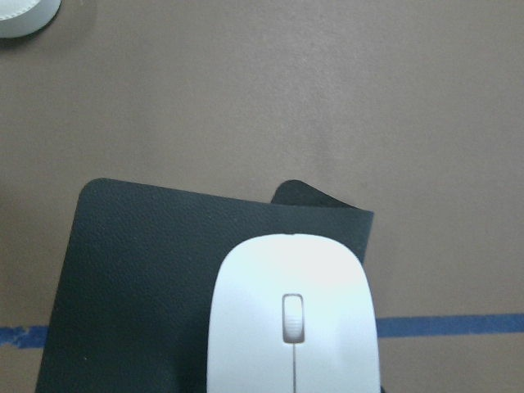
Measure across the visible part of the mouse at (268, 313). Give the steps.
Actual size ≈ 5.5 cm
Edges: (210, 313), (373, 313)
Size in the image = 373 − 210 = 163 px
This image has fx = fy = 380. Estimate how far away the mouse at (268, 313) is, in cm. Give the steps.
Distance = focal length × actual size / size in the image = 380 × 5.5 / 163 = 12.8 cm
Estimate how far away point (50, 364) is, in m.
0.169
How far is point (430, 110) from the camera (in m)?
0.217
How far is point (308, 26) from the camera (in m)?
0.220
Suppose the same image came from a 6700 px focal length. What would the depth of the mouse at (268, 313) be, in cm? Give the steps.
Distance = focal length × actual size / size in the image = 6700 × 5.5 / 163 = 226.1 cm
